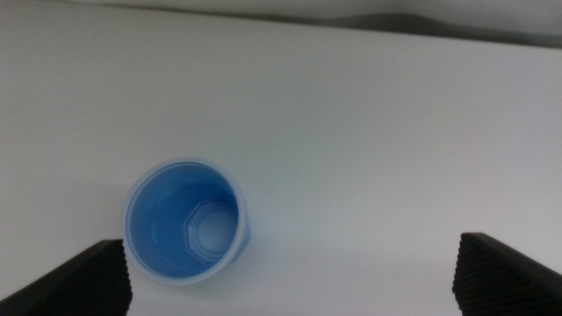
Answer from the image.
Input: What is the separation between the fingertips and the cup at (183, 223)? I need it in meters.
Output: 0.197
